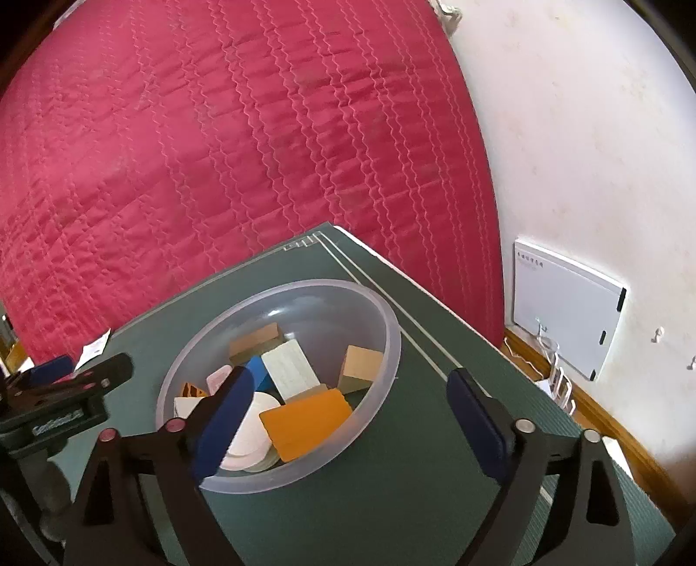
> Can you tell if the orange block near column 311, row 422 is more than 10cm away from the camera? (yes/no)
yes
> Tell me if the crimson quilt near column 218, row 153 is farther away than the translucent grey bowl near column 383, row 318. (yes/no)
yes
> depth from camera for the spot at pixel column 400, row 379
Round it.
approx. 0.19m
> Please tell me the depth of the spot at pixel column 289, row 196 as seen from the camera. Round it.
approx. 0.55m
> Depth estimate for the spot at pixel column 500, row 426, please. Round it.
approx. 0.07m
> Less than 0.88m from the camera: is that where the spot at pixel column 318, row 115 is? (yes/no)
yes
